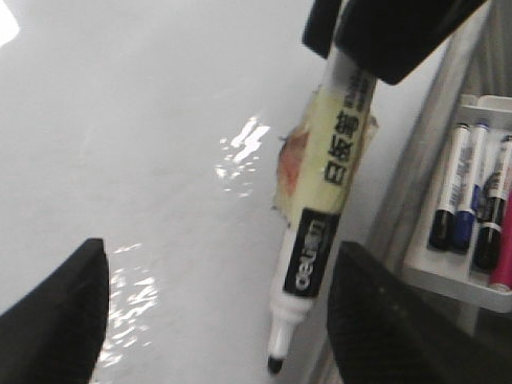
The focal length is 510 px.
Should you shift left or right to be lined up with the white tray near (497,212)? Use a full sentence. In this image, the white tray near (497,212) sits on the gripper's right.
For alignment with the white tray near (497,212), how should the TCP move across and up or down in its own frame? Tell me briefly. Shift 22.9 cm right and 14.0 cm down.
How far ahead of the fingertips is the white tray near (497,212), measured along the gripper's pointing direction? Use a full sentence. The forward offset of the white tray near (497,212) from the gripper's fingertips along the gripper's axis is 27.2 cm.
